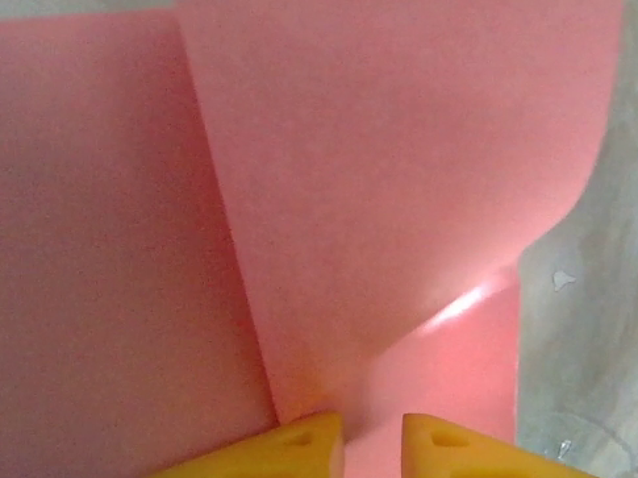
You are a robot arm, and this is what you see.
The lateral offset of the paper at x=108, y=366 from the gripper fingertips is 33 mm to the left.
The paper at x=108, y=366 lies at roughly 65 mm from the camera.
